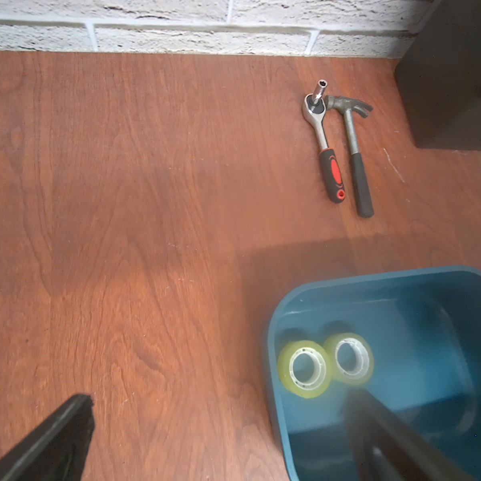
### Which way is the hammer from the gripper, left or right?
right

### Which way is the teal storage box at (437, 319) from the gripper, left or right?
right

### How much more must the gripper move forward for its fingers to be level with the hammer, in meters?
0.352 metres

### How much up-down offset separates the hammer from the TCP's approach line in the tool frame, in meters?
up by 0.083 metres

